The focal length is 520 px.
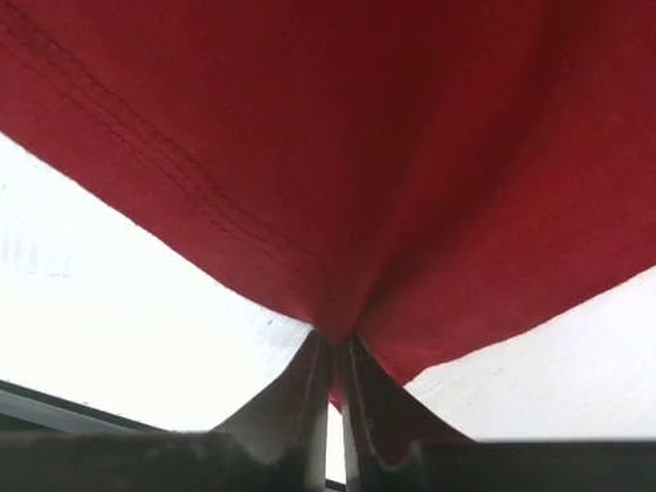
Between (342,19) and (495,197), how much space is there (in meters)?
0.055

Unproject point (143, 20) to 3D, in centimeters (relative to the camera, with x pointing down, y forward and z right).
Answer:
(-4.4, 10.2, -3.6)

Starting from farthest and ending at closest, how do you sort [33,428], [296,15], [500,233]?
[33,428] > [500,233] > [296,15]

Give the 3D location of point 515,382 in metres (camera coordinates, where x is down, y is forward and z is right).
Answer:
(0.046, 0.171, 0.064)

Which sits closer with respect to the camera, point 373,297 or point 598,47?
point 598,47

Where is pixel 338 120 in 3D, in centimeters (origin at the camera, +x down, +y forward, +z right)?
(-2.8, 11.6, 0.2)

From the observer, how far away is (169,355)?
16.0 centimetres

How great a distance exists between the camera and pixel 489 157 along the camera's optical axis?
120mm

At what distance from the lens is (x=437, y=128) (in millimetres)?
117

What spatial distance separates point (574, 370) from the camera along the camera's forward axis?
168mm

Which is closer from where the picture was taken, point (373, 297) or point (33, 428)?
point (373, 297)

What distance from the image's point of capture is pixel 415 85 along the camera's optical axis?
0.111m

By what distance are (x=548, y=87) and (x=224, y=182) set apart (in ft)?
0.247

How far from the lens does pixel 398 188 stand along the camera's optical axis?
125 mm

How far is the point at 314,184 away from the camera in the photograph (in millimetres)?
125

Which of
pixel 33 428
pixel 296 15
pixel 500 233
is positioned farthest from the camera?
pixel 33 428

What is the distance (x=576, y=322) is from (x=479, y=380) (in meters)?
0.037

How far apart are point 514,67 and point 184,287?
99 mm

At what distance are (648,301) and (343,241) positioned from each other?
0.310 ft

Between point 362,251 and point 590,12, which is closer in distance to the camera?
point 590,12

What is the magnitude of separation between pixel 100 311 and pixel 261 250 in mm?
54

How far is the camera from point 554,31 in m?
0.104

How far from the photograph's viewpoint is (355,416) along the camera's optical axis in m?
0.084
